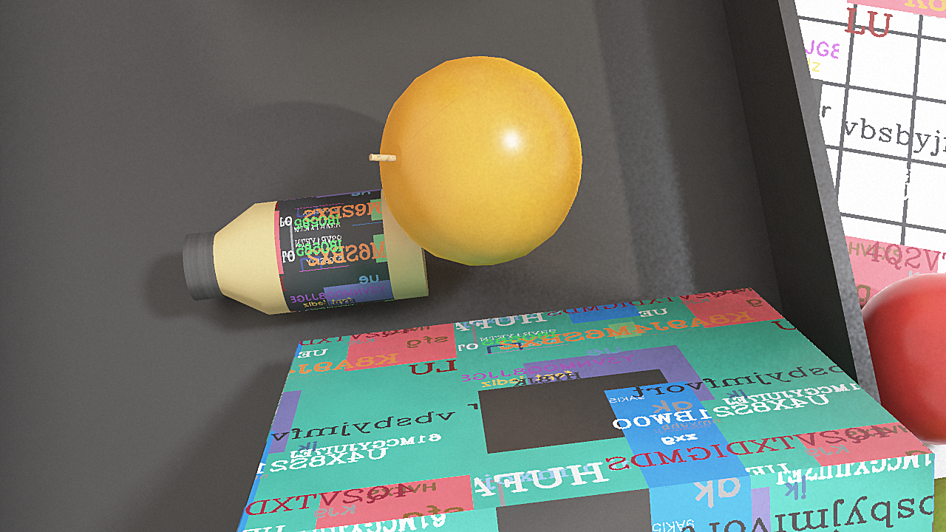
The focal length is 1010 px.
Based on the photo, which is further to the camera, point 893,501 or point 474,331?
point 474,331

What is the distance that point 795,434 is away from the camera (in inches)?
12.03

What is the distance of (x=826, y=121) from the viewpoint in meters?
0.50

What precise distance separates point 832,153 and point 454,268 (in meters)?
0.19

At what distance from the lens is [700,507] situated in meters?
0.29

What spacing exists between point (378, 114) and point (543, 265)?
11.0 centimetres

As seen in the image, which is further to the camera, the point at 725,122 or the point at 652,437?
the point at 725,122

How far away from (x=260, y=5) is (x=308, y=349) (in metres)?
0.19

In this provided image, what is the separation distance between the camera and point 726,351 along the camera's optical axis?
0.37 metres

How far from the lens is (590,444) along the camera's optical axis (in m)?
0.31

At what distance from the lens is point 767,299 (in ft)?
1.55

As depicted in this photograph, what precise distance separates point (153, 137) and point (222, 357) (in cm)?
11.6

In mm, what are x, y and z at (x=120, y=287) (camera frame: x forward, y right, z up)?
(475, -166, -10)

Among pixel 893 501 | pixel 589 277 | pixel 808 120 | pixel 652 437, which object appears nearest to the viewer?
pixel 893 501

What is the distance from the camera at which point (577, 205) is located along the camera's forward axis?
0.48m

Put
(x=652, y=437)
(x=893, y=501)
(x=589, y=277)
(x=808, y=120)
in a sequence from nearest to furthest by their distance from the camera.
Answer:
1. (x=893, y=501)
2. (x=652, y=437)
3. (x=808, y=120)
4. (x=589, y=277)

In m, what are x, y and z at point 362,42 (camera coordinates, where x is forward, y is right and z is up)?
(0.504, -0.055, 0.112)

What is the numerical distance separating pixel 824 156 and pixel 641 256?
10.0 centimetres

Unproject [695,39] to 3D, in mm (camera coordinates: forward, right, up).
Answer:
(503, 111, 113)

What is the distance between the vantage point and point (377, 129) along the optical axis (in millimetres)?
493

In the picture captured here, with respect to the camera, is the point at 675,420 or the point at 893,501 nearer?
the point at 893,501

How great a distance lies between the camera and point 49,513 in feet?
1.48

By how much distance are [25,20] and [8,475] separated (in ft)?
0.74
